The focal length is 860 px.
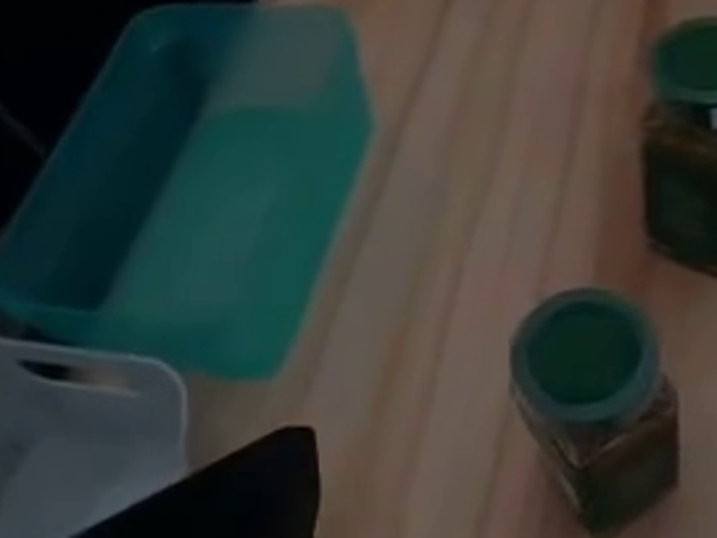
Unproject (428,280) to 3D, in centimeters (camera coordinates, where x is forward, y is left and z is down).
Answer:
(41.0, -3.4, 0.6)

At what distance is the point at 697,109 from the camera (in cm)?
28.6

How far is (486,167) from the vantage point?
43.8 centimetres

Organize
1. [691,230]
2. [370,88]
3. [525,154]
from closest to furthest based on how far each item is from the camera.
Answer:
[691,230] < [525,154] < [370,88]

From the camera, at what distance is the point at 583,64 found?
45.6 centimetres

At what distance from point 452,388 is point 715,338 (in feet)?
0.383

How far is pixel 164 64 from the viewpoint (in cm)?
49.0

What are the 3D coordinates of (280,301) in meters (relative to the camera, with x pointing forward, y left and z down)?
(0.406, 0.034, 0.016)

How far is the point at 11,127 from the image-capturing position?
1.676m

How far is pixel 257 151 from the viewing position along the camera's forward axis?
493 millimetres

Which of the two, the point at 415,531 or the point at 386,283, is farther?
the point at 386,283

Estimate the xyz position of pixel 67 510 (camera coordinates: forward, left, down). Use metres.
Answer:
(0.397, 0.126, 0.107)

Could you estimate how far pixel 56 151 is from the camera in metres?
0.432

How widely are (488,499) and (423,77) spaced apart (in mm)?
250

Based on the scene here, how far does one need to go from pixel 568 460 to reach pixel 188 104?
13.07 inches

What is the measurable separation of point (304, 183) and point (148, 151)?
0.373 ft

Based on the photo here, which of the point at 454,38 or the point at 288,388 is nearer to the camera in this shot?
the point at 288,388

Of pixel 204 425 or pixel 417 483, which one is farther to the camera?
pixel 204 425

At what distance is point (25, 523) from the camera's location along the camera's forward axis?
400 mm

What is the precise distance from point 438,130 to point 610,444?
9.94 inches

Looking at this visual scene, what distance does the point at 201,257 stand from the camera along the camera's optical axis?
1.518ft

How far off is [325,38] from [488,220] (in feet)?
0.415

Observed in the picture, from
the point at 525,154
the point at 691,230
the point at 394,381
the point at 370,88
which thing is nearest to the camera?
the point at 691,230
